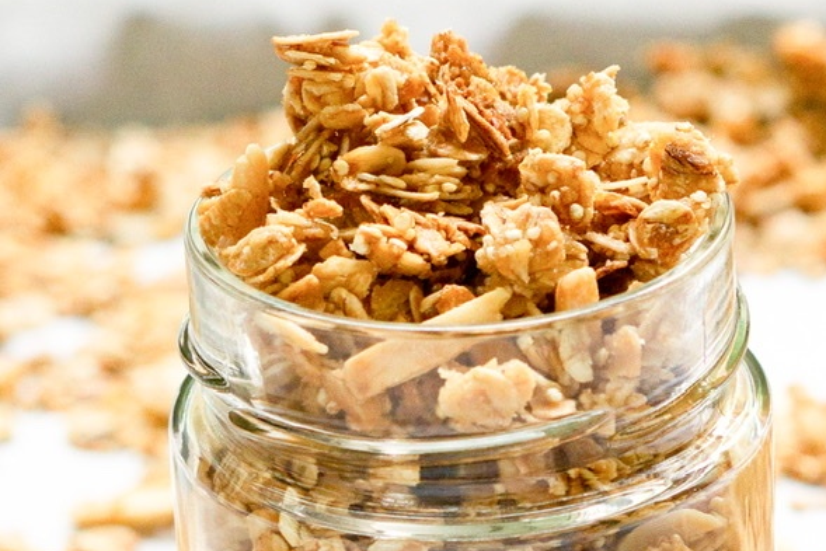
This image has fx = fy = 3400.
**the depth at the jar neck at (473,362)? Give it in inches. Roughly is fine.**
Roughly 16 in from the viewpoint.

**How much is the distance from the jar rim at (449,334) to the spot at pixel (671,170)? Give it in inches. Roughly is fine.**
That's roughly 2 in.

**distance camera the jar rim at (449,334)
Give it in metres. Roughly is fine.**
Around 0.42 m.

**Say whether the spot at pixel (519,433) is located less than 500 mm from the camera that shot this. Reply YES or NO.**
YES

